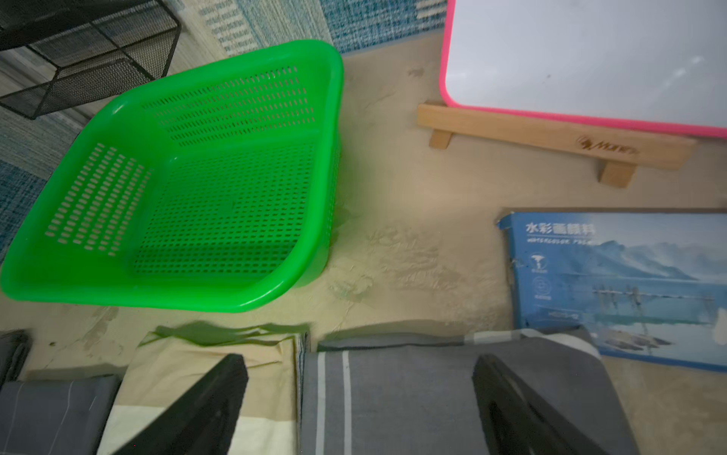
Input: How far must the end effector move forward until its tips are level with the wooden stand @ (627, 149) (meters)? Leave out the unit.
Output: 0.127
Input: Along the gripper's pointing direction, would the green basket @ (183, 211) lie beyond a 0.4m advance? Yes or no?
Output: No
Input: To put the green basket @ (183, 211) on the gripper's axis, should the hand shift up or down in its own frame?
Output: down
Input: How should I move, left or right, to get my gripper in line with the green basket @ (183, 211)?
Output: left
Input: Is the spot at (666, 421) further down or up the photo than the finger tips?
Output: Down
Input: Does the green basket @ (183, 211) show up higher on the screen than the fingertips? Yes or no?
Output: Yes
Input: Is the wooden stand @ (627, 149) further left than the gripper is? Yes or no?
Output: No
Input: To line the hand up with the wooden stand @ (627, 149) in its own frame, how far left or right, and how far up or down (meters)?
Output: right: 0.193 / up: 0.051
